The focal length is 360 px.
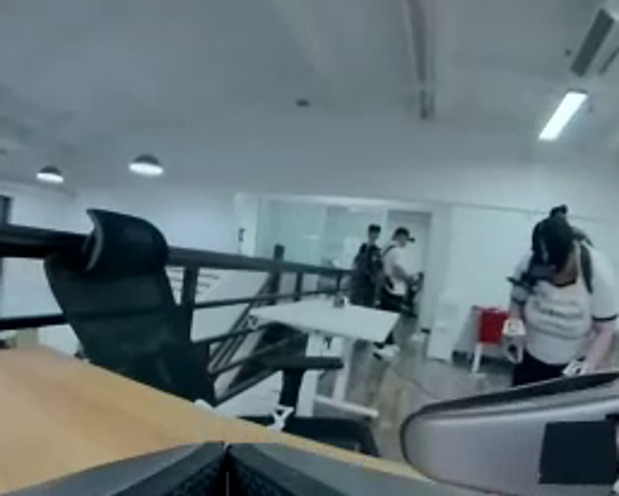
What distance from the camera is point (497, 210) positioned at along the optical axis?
521.0cm

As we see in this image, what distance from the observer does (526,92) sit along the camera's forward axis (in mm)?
4199

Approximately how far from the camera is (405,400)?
3.094 metres

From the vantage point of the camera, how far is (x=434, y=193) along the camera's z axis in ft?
17.136

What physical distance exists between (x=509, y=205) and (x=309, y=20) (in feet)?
12.031

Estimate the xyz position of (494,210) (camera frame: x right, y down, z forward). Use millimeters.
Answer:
(2681, -539, 5214)

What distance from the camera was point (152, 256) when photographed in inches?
37.70

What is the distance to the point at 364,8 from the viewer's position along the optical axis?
3181mm

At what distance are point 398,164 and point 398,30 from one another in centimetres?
206.3

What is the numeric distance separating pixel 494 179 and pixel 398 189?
1398mm

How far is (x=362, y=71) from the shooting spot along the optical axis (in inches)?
165.40

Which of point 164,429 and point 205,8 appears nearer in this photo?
point 164,429

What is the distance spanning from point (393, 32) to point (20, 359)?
13.444 feet

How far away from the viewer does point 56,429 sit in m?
0.364

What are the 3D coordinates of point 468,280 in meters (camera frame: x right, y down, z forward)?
(2.301, 0.450, 5.262)

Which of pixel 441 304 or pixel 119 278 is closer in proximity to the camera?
pixel 119 278

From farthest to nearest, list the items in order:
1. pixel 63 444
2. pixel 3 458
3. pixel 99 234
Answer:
pixel 99 234 → pixel 63 444 → pixel 3 458

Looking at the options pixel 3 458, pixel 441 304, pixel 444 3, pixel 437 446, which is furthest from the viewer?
pixel 441 304

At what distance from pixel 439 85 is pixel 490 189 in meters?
1.678

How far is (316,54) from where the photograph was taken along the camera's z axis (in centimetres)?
388.2

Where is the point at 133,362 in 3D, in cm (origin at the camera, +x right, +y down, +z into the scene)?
(-39.8, 26.9, 74.7)

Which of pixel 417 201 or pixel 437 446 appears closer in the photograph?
pixel 437 446

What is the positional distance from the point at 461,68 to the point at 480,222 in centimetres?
219.5
